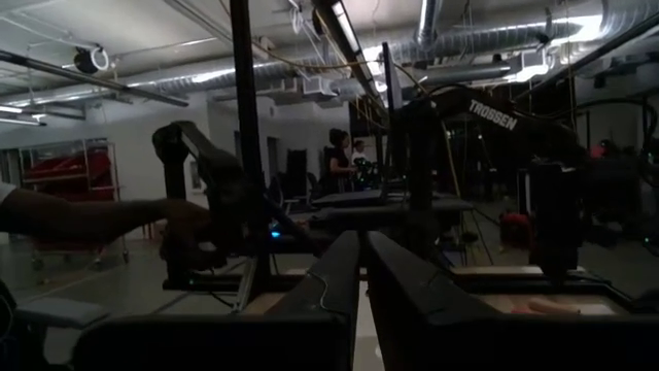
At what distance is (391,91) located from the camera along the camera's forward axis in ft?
3.288

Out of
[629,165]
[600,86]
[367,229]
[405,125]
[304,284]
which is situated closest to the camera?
[304,284]

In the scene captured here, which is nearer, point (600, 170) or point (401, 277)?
point (401, 277)

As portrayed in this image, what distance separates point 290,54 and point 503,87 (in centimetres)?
325.6

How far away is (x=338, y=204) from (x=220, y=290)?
48.4cm

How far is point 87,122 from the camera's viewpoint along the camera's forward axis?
5.012 meters

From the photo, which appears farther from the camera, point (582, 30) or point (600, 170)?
point (582, 30)

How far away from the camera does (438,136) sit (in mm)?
704

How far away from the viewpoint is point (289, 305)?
60 mm

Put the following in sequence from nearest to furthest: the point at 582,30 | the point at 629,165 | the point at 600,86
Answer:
the point at 629,165, the point at 582,30, the point at 600,86

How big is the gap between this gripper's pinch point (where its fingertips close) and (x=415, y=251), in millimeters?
653

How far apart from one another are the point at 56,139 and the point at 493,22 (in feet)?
20.718

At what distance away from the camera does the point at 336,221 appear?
3.661ft

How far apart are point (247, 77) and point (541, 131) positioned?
1.999ft

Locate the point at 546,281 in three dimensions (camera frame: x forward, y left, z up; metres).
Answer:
(0.697, -0.451, -0.200)

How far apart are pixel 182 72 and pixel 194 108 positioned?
74.4 centimetres

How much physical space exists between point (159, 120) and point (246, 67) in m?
5.034

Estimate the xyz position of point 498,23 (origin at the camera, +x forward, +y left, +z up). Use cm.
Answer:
(399.4, -201.0, 197.8)

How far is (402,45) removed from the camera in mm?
4299

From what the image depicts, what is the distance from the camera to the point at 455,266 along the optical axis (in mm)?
878

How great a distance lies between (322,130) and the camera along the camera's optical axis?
17.925ft

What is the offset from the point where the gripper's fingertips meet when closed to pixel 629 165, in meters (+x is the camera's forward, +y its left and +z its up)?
(0.377, -0.427, 0.051)

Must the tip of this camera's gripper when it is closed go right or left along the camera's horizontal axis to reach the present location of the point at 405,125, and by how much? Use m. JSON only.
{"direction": "right", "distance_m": 0.148}

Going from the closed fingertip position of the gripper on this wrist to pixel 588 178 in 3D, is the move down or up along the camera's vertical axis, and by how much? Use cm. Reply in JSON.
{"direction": "up", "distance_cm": 3.1}

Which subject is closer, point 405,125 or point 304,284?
point 304,284

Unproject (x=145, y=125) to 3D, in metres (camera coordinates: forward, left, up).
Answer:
(5.078, 2.860, 0.948)

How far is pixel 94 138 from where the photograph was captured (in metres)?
5.010
